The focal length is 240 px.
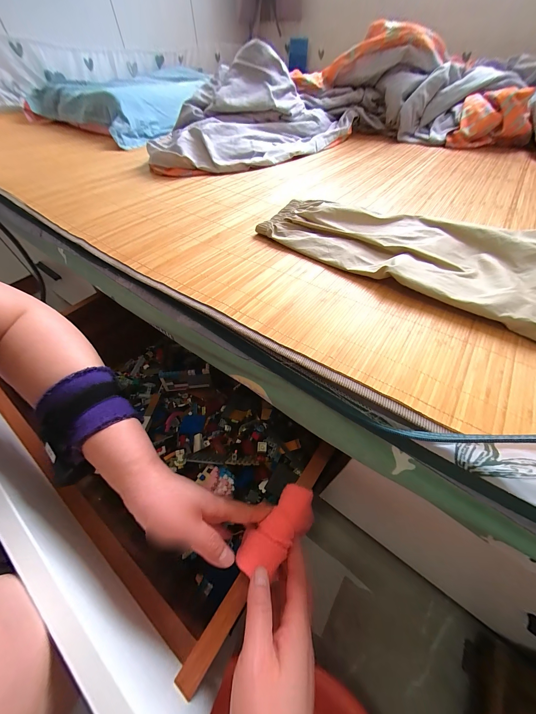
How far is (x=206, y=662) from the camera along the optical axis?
21.2cm

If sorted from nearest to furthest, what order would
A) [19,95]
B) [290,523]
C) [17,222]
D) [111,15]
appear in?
1. [290,523]
2. [17,222]
3. [19,95]
4. [111,15]

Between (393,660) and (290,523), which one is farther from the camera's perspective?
(393,660)

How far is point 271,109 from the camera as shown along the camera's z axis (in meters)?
0.624

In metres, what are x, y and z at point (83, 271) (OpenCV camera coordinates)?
(-0.317, -0.148, 0.421)

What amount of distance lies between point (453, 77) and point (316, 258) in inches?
33.96

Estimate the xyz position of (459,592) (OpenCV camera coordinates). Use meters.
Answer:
(0.311, 0.384, 0.398)

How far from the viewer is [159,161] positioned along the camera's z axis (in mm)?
543

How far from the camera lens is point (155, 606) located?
0.851 ft

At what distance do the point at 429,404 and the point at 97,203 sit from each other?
0.618 metres

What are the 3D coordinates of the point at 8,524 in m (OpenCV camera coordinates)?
(-0.236, 0.152, 0.223)

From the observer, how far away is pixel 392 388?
0.205 meters

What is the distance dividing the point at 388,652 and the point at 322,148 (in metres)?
1.111

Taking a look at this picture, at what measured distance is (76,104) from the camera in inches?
31.52

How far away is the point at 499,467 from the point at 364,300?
0.612 ft

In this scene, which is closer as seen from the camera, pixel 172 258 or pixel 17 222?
pixel 172 258

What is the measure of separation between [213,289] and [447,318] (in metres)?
0.260

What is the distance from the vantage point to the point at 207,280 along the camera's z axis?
30.6 cm

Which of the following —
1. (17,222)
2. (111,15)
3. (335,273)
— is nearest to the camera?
(335,273)

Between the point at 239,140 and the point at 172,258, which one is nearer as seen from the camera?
the point at 172,258

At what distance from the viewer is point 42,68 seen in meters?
0.836

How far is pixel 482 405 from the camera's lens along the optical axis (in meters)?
0.194

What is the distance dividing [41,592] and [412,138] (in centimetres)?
115.3
